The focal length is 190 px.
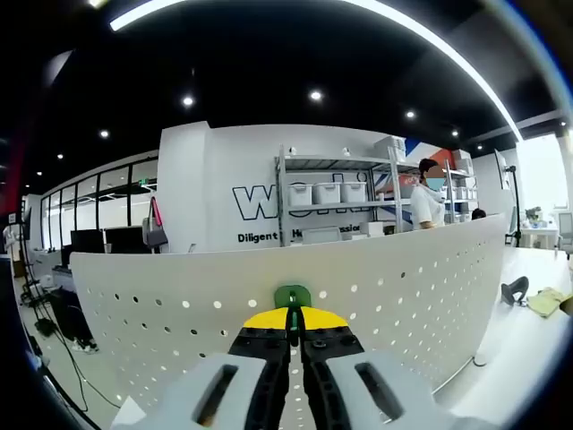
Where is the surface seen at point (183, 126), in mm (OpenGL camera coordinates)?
(-1502, 1297, -2114)

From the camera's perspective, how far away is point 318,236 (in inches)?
84.43

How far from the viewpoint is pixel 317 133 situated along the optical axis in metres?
2.692

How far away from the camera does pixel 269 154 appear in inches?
100.75

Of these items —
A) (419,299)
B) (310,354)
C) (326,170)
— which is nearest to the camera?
(310,354)

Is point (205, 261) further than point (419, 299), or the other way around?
point (419, 299)

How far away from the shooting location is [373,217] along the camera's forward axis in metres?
2.801

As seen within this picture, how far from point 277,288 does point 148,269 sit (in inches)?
3.92

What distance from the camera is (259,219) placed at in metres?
2.527

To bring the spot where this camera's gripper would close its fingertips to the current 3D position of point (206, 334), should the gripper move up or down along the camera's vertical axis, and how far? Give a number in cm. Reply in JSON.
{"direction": "down", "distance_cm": 3.9}

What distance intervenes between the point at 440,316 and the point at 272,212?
2451 mm

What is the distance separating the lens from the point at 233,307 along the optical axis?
12.0cm

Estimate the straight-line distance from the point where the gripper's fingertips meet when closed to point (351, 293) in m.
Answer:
0.050

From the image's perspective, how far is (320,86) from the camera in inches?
82.44

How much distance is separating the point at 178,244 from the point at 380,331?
249.7 cm

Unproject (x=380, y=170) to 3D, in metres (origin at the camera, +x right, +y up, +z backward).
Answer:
(1.465, 0.797, -2.783)

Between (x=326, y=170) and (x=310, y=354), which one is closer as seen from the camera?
(x=310, y=354)

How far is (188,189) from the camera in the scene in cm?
213.1

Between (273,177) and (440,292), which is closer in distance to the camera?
(440,292)

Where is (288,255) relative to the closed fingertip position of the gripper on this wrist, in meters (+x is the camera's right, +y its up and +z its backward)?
(0.001, 0.026, -0.001)

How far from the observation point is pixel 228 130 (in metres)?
2.466

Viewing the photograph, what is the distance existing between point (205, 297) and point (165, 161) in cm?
268.0

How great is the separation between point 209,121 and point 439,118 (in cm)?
403.6

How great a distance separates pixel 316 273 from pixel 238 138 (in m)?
2.764

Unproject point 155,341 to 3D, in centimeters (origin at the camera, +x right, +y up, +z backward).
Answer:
(-12.0, -10.8, -10.8)

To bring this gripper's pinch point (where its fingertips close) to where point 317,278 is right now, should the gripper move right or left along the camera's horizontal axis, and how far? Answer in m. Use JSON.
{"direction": "right", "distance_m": 0.021}

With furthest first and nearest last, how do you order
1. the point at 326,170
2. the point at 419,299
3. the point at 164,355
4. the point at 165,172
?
the point at 326,170 → the point at 165,172 → the point at 419,299 → the point at 164,355
